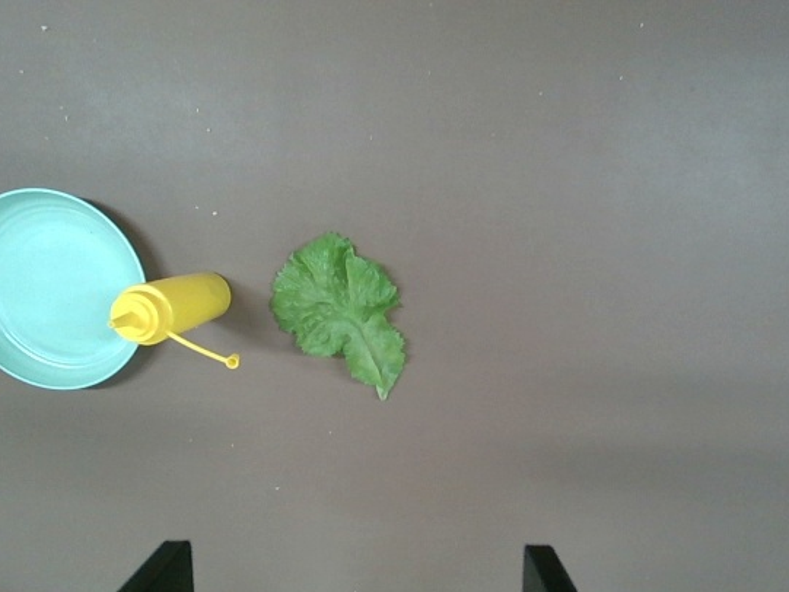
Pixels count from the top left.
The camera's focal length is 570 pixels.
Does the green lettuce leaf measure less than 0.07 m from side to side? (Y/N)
N.
